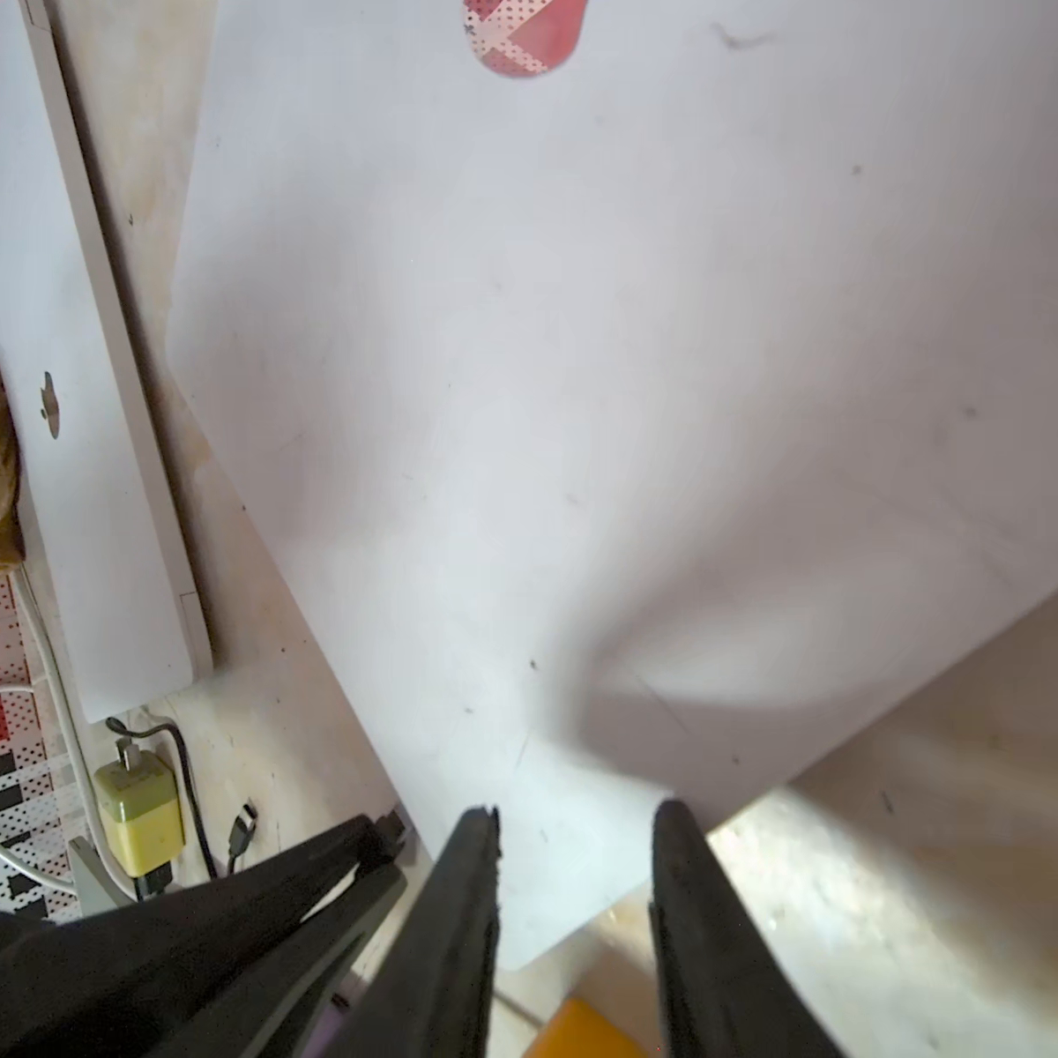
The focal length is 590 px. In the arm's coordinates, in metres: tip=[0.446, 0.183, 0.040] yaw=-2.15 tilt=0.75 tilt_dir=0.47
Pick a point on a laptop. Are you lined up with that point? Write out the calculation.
Laptop: at (78, 424)
Going straight down, the gripper lands at: (618, 818)
Error right in the image ≈ -0.311 m
Error up in the image ≈ 0.070 m
Image right, in the arm's axes = (cos(yaw), sin(yaw)) = (cos(-2.15), sin(-2.15)) = (-0.547, -0.837)
Image up, in the arm's axes = (-sin(yaw), cos(yaw)) = (0.837, -0.547)
Move = error right · image right + error up · image up = -0.311 · (-0.547, -0.837) + 0.070 · (0.837, -0.547) = (0.229, 0.222) m
New position = tip + move = (0.446, 0.183) + (0.229, 0.222) = (0.675, 0.405) m
Distance to move = √(0.229² + 0.222²) = 0.319 m
Lined up (within 0.02 m)? 0.319 ≥ 0.02, so no
